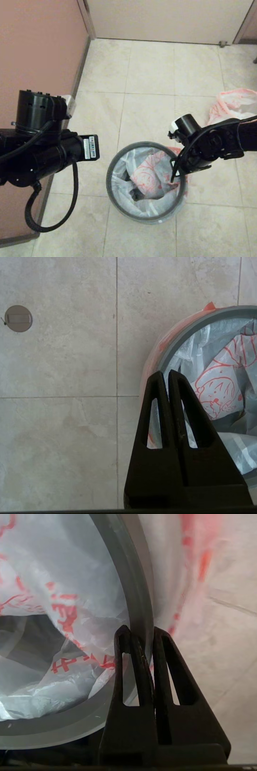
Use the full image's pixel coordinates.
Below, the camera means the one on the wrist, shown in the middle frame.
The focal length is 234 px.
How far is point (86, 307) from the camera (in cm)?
55.3
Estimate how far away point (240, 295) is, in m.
0.595
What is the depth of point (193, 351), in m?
0.325
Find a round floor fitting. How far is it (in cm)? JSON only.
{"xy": [18, 318], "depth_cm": 53.5}
